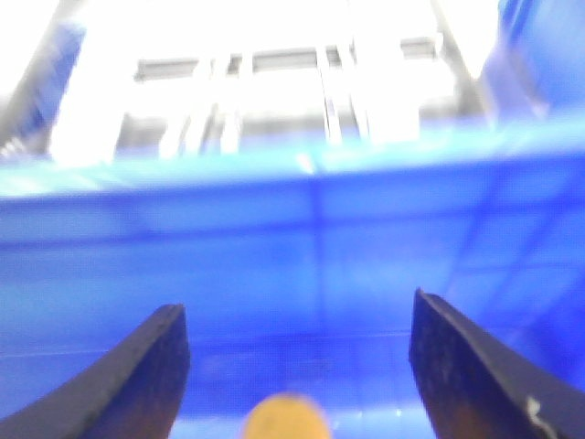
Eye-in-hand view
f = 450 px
Q1. What left/right and up/down correction puts the yellow button dead ahead of the jaws? No need to be exact. Write numbers in words.
A1. zero inches left / three inches down

Q2. How far should the end effector advance along its axis to be level with the yellow button? No need to be exact. Write numbers in words.
A2. two inches

